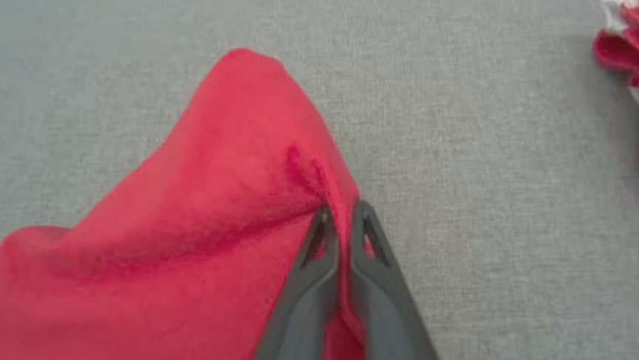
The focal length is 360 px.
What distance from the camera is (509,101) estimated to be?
0.630 feet

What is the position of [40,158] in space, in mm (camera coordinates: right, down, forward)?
(-155, -12, 203)

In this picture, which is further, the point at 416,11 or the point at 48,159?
the point at 416,11

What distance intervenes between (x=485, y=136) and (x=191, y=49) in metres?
0.181

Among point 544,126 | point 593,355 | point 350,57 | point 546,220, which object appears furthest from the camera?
point 350,57

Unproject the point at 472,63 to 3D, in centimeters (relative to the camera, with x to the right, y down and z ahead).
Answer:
(8.7, -6.7, 20.6)

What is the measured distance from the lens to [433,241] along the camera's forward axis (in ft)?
0.536

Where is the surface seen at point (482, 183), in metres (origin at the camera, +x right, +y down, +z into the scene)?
(0.079, 0.002, 0.173)

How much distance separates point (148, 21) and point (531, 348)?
0.288 meters

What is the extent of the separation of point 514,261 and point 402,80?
11.0 centimetres

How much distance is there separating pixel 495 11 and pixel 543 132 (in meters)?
0.092

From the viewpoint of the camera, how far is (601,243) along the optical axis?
15.7cm

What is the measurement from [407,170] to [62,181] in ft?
0.596

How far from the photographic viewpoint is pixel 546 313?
5.80 inches

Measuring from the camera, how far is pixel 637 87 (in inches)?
7.17

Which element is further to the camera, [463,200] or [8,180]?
[8,180]

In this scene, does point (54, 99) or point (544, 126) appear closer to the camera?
point (544, 126)

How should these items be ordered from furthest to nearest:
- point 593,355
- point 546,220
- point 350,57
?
point 350,57 > point 546,220 > point 593,355

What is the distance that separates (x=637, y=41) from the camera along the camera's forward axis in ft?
0.528

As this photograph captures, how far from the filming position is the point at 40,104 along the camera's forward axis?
8.74 inches

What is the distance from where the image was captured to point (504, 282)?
0.154m

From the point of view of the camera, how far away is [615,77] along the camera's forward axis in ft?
0.633

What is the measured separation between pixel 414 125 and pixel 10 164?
225mm
